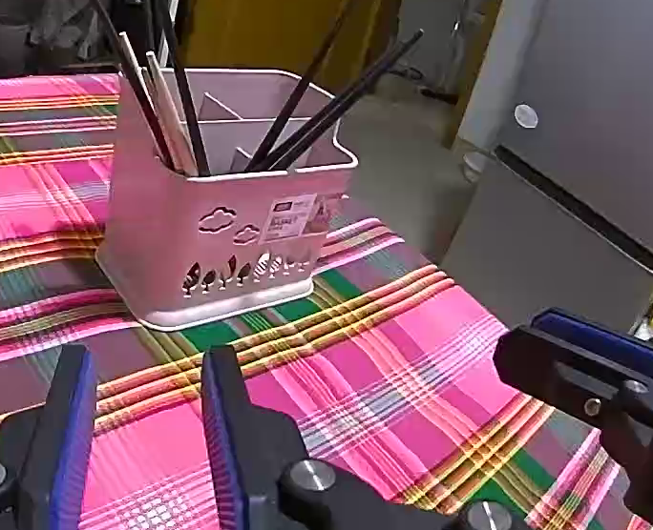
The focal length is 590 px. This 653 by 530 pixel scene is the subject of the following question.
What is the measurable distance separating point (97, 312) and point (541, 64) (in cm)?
111.6

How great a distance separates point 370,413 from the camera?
37.4 centimetres

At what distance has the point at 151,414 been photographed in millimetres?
307

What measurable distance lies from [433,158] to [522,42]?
2.657 feet

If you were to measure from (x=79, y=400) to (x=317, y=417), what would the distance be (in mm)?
268

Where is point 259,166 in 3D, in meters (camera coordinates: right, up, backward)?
(-0.041, 0.062, -0.362)

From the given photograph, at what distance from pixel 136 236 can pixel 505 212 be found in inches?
42.32

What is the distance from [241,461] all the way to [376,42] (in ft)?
11.660

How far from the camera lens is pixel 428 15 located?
3.783 metres

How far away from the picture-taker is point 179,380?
0.334 metres

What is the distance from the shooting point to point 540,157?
121.1 centimetres

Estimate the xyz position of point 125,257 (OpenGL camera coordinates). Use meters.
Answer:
(-0.133, 0.004, -0.375)

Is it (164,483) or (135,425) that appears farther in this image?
(135,425)

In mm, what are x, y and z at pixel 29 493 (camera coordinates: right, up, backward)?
(-40, -34, -71)

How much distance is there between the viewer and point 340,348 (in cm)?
41.0

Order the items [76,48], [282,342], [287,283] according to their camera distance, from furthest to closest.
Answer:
[76,48] > [287,283] > [282,342]

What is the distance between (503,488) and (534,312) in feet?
3.271

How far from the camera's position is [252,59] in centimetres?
182.2

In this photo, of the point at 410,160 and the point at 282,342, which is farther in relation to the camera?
the point at 410,160

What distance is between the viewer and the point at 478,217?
1.346 m

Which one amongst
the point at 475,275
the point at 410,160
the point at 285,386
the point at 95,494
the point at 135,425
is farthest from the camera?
the point at 410,160

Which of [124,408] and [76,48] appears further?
[76,48]

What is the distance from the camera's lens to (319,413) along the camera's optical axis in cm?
35.7
